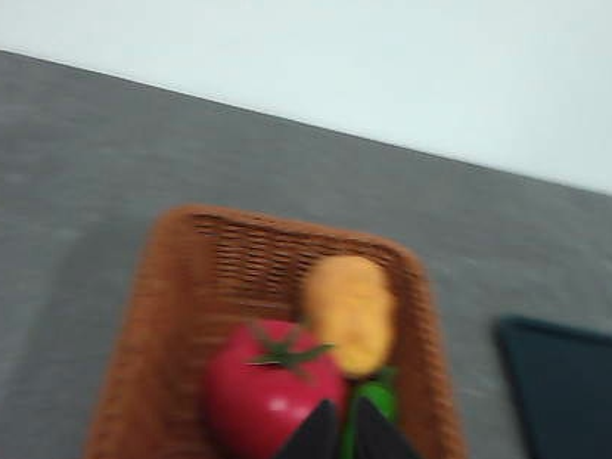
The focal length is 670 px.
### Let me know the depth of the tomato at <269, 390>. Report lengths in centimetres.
35.0 cm from the camera.

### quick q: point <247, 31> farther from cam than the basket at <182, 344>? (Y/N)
Y

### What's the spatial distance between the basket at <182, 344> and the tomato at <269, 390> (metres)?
About 0.112 m apart.

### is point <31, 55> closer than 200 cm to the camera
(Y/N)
Y

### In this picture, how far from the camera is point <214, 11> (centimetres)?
I'd estimate 68.8 cm.

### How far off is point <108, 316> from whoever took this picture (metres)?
Roughly 0.466 m.

